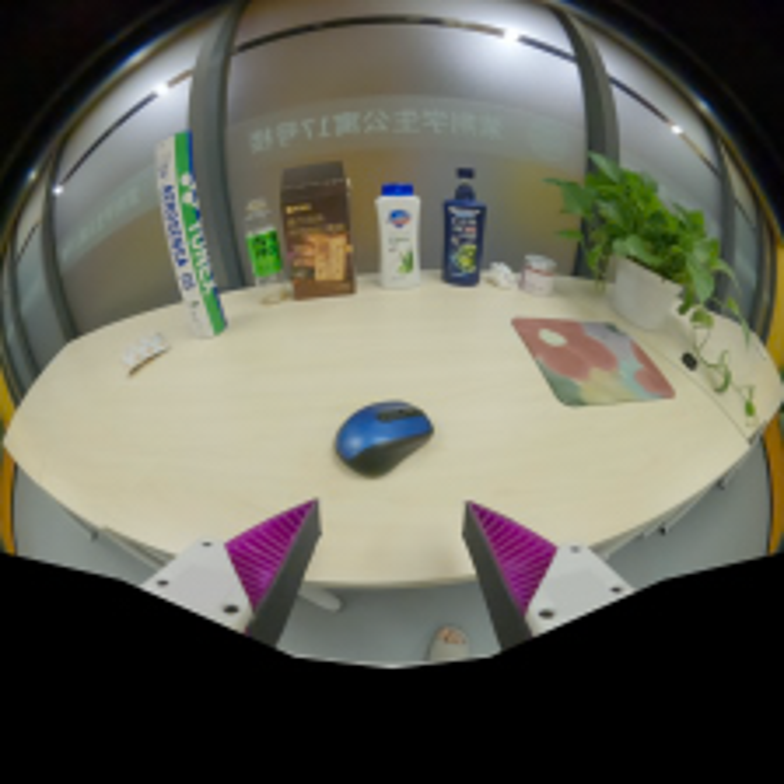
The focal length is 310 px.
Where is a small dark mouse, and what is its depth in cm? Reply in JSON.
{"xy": [372, 439], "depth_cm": 25.5}
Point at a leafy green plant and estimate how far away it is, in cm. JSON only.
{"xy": [621, 211], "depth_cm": 34.0}
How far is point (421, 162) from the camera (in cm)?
54.8
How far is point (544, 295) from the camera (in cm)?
53.9
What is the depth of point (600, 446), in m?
0.27
